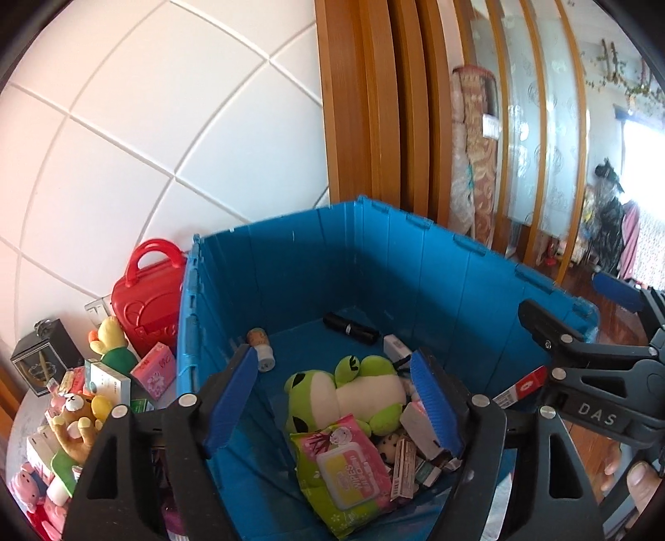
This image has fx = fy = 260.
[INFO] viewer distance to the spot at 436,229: 38.4 cm
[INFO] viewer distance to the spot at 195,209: 59.3 cm
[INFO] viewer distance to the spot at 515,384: 24.0 cm
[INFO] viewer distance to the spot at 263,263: 54.8 cm
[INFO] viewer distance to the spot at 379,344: 57.4 cm
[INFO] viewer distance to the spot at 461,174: 84.9 cm
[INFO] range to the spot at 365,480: 25.9 cm
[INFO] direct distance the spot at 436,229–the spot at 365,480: 38.7 cm
